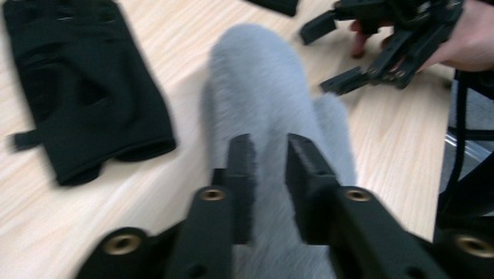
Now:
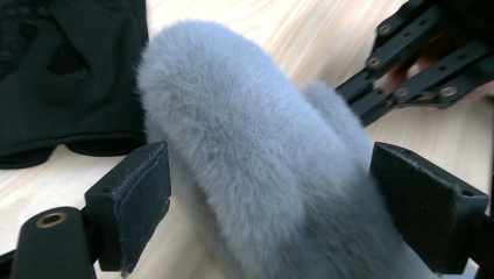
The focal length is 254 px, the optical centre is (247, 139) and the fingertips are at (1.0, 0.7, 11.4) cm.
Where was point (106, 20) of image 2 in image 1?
[108, 52]
